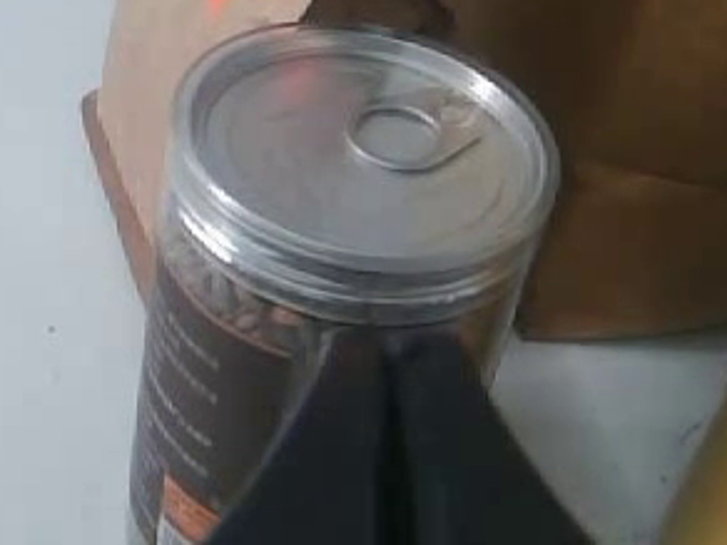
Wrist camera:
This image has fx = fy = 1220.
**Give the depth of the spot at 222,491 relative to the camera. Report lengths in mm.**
243 millimetres from the camera.

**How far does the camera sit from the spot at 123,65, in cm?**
I'd say 35.1 centimetres.

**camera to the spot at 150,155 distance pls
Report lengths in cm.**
33.7 centimetres, roughly.

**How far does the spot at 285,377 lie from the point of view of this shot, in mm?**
217 millimetres or so.

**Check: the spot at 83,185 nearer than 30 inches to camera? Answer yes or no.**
yes

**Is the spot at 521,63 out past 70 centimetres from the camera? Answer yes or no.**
no

